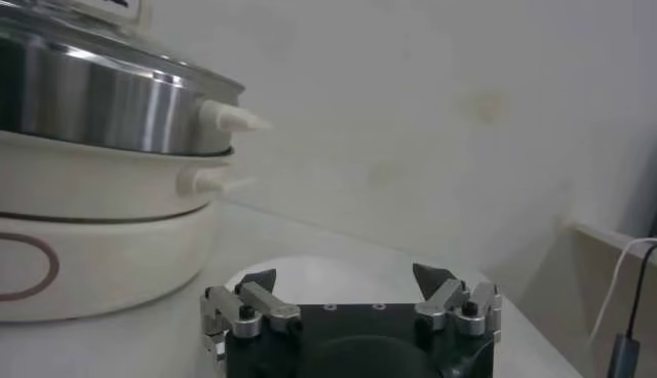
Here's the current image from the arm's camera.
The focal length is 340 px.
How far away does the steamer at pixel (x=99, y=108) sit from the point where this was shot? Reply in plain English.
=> That's 22.9 cm.
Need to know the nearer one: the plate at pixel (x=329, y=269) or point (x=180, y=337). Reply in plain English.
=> The nearer one is point (x=180, y=337).
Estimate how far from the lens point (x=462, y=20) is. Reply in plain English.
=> Maybe 62.2 cm.
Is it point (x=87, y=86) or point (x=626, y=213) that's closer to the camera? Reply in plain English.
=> Point (x=87, y=86) is the nearer one.
